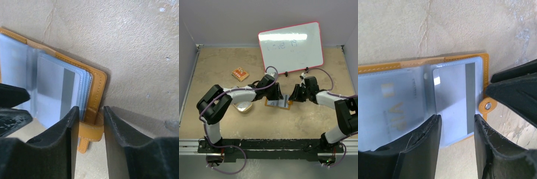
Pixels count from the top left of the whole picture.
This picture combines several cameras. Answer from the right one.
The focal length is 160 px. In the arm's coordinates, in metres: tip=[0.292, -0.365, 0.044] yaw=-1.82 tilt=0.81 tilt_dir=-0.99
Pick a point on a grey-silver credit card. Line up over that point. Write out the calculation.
Grey-silver credit card: at (452, 93)
Spot straight below the gripper: (446, 111)
Gap right in the image ≈ 0.007 m
Gap up in the image ≈ 0.017 m
Image right, in the arm's axes = (cos(yaw), sin(yaw)) = (cos(-1.82), sin(-1.82)) = (-0.247, -0.969)
Image up, in the arm's axes = (-sin(yaw), cos(yaw)) = (0.969, -0.247)
Move = gap right * image right + gap up * image up = 0.007 * (-0.247, -0.969) + 0.017 * (0.969, -0.247) = (0.015, -0.011) m
Target = tip + move = (0.292, -0.365) + (0.015, -0.011) = (0.307, -0.376) m
Length of the move = sqrt(0.015^2 + (-0.011)^2) = 0.019 m
Lined up to begin with (within 0.02 m)? 0.019 < 0.02, so yes
